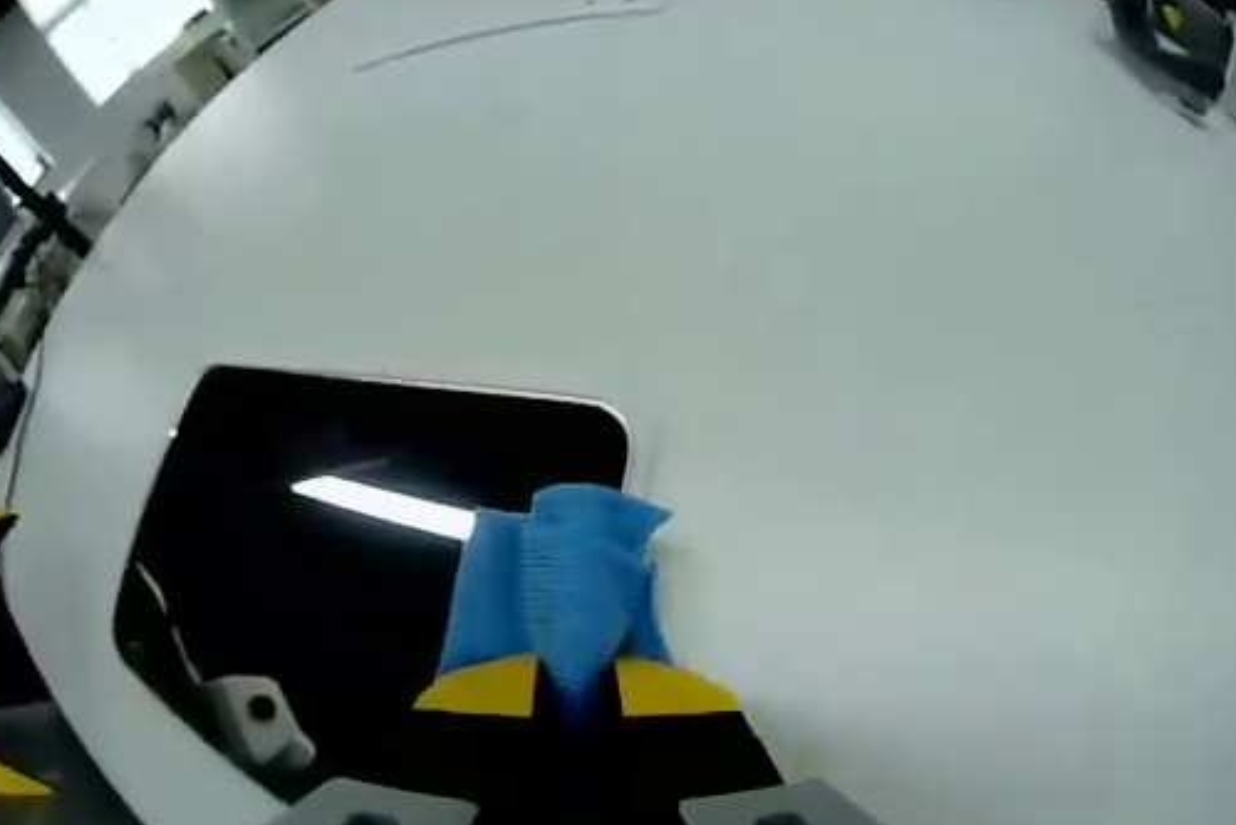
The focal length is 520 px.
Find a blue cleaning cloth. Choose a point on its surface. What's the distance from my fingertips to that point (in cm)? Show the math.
Where the fingertips would meet: pixel (591, 640), depth: about 12.8 cm
Blue cleaning cloth: pixel (556, 580), depth: about 10.9 cm
Ahead = object depth - fingertip depth = 10.9 - 12.8 = -1.9 cm
Right of the fingertips: about -1.0 cm
Down from the fingertips: about -2.2 cm
Total distance = sqrt(ahead^2 + right^2 + down^2) = sqrt((-1.9)^2 + (-1.0)^2 + (-2.2)^2) = 3.1 cm
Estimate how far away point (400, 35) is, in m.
0.422
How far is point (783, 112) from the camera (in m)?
0.211
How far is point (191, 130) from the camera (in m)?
0.570
